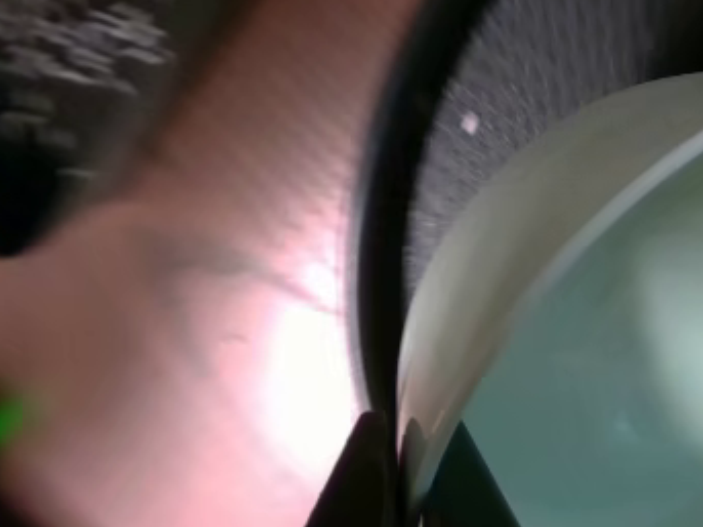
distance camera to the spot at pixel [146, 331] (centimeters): 26.8
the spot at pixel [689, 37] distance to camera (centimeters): 17.2
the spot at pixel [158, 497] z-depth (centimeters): 29.4
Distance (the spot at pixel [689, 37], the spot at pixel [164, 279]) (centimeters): 19.6
